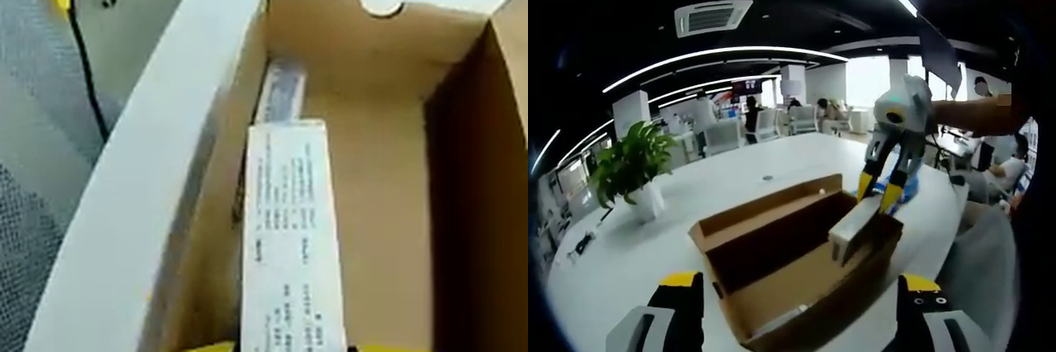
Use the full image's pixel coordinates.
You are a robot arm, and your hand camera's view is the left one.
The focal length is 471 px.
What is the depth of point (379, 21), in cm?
30.2
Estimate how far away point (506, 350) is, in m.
0.192
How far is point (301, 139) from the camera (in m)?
0.160
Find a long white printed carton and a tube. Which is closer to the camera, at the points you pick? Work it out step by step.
Long white printed carton: pixel (290, 284), depth ≈ 12.6 cm
Tube: pixel (277, 94), depth ≈ 31.4 cm
Compare the depths: 12.6 < 31.4
Answer: long white printed carton
